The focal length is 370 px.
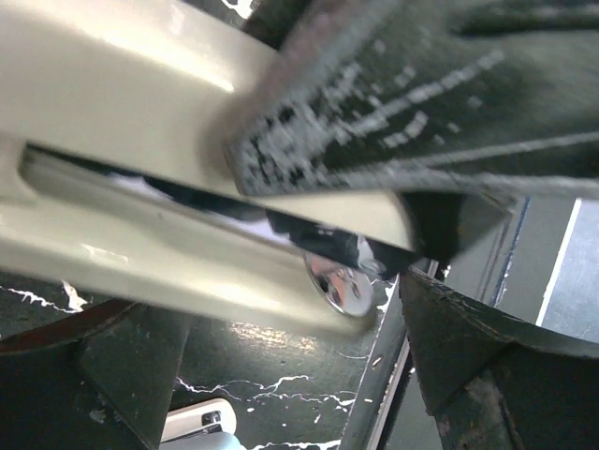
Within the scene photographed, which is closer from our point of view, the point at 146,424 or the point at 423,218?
the point at 423,218

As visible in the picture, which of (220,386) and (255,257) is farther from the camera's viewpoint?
(220,386)

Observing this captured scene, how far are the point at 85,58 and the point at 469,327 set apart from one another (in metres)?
0.091

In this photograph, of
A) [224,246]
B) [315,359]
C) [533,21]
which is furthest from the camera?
[315,359]

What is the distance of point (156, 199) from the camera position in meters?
0.069

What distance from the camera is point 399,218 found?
72 millimetres

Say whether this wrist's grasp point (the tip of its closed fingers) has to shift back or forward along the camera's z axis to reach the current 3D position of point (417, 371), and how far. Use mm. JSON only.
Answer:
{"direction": "back", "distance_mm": 24}

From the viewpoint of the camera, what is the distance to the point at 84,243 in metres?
0.062

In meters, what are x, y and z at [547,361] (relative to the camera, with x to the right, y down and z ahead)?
(0.041, 0.022, 0.060)

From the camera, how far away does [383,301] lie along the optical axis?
288mm

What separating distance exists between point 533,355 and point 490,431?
2.5 centimetres

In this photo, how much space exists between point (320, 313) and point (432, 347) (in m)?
0.053

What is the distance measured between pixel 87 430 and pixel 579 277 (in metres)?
0.433

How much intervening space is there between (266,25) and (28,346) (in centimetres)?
7.3

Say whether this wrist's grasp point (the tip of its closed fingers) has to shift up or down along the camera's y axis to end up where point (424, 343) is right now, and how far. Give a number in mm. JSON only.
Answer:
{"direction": "down", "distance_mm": 18}

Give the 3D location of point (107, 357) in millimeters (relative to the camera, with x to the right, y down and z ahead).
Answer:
(-43, 29, 81)

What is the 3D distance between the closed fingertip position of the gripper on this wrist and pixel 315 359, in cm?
14.7

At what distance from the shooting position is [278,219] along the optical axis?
74 millimetres

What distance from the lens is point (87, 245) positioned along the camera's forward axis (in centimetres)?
6.2

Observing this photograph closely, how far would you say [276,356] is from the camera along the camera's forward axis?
0.262 meters

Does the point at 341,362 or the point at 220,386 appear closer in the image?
the point at 220,386

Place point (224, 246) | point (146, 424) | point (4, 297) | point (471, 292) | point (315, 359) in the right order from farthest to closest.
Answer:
1. point (471, 292)
2. point (315, 359)
3. point (4, 297)
4. point (146, 424)
5. point (224, 246)

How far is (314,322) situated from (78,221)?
4.8 centimetres

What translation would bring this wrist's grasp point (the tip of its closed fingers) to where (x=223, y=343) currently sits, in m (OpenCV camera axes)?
(-0.051, 0.059, 0.098)

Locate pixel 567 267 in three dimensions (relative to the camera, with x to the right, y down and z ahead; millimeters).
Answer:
(261, 38, 353)

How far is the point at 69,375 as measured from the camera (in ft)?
0.223

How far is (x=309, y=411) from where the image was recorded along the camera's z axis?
0.899 feet
